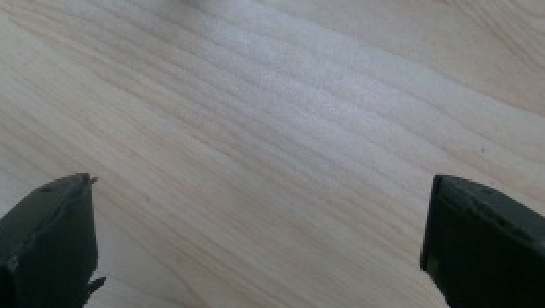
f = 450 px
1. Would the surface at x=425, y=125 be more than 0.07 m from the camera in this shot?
Yes.
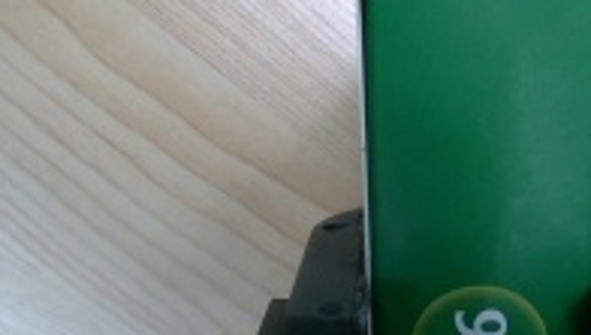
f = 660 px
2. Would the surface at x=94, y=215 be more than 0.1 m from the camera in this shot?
Yes.
